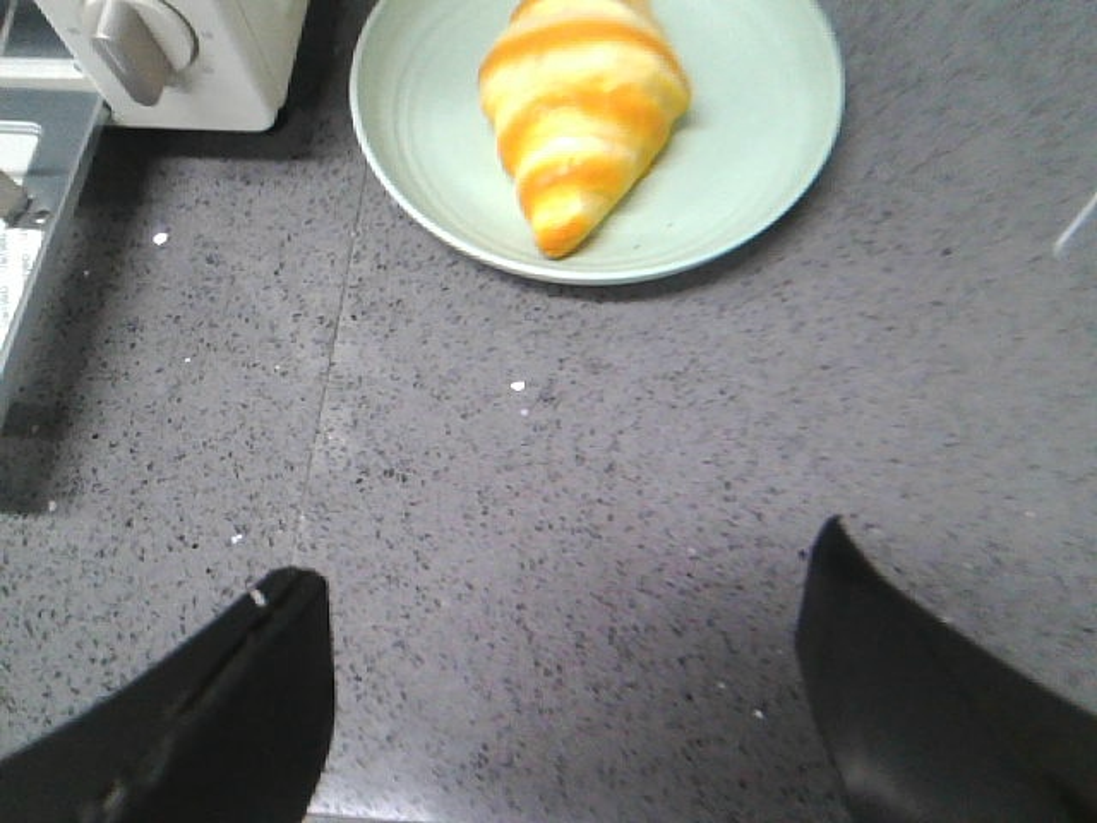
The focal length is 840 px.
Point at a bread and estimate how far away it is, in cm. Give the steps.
Position in the image: (585, 84)
Edges: (497, 148), (681, 68)
Size in the image = sqrt((681 - 497)^2 + (148 - 68)^2) = 201 px
True size ≈ 7.6 cm
Depth = focal length * true size / size in the image = 840 * 7.6 / 201 = 31.8 cm
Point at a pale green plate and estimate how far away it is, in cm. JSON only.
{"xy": [751, 144], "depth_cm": 34.8}
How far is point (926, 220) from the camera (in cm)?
33.9
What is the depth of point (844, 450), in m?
0.303
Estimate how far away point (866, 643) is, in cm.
9.4
